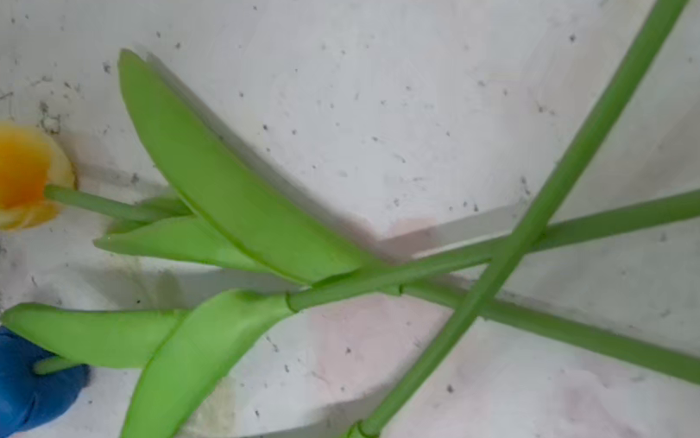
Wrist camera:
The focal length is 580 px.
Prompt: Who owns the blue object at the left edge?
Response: Can't tell from the photo.

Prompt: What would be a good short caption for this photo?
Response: Artificial flowers with crossed green stems

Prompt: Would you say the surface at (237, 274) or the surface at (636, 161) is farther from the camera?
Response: The surface at (237, 274)

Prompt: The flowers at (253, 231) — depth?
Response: 16.3 centimeters

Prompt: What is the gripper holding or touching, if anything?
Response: No gripper is visible in the photo, and nothing can be seen being held.

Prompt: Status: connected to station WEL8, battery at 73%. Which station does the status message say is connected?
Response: The connected station is WEL8.

